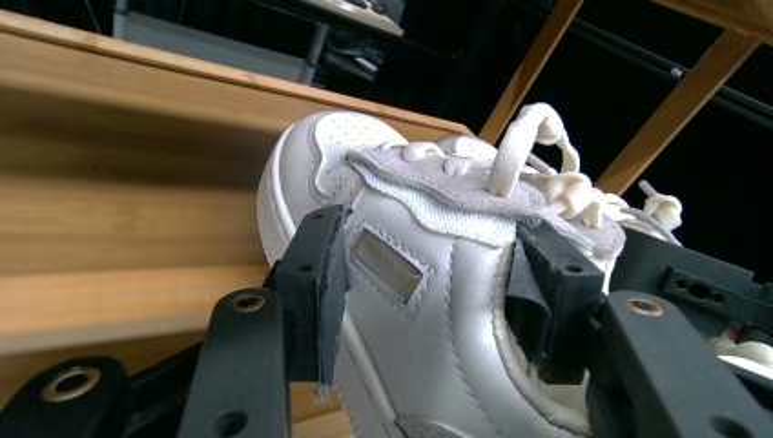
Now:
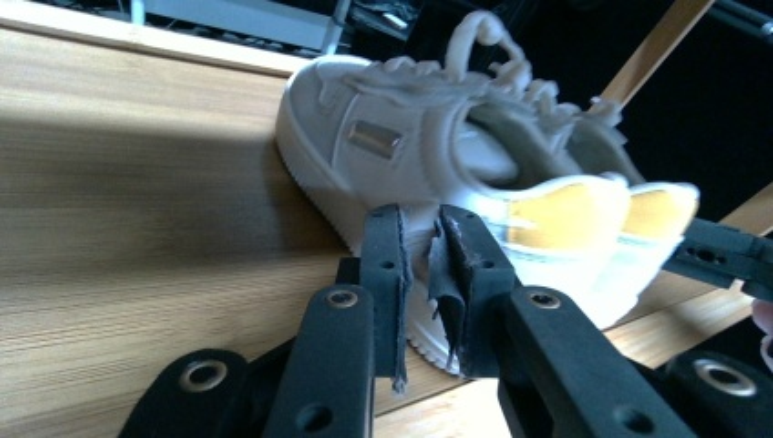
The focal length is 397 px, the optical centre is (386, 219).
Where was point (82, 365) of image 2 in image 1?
[23, 217]
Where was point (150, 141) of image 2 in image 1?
[94, 108]
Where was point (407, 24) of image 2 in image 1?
[377, 68]
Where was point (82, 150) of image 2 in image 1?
[40, 107]
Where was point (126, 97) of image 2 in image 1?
[79, 79]
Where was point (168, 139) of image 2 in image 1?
[109, 108]
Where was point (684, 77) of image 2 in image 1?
[614, 113]
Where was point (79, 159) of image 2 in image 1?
[36, 112]
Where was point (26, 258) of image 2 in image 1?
out of view
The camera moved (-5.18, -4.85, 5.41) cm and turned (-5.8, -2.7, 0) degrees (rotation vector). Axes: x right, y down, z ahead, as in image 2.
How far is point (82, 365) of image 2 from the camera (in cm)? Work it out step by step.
Match in image 1: (23, 217)
Lens distortion: small
With the camera's turn undone = (23, 217) rotated by (5.8, 2.7, 0) degrees = (54, 178)
Shift in y = 178 - 365 = -187 px
Pixels from centre = 178 - 219 = -41 px
Depth = (focal length · move down - pixels from centre · move ahead) / shift = (397 · (-4.85) - (-41) · 5.41) / (-187) = (-1925.45 - (-221.81)) / (-187) = -1703.64 / (-187) = 9.1 cm
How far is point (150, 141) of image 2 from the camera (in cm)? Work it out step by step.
Match in image 1: (94, 108)
Lens distortion: small
With the camera's turn undone = (94, 108) rotated by (5.8, 2.7, 0) degrees = (113, 68)
Shift in y = 68 - 141 = -73 px
Pixels from centre = 68 - 219 = -151 px
Depth = (focal length · move down - pixels from centre · move ahead) / shift = (397 · (-4.85) - (-151) · 5.41) / (-73) = (-1925.45 - (-816.91)) / (-73) = -1108.54 / (-73) = 15.2 cm
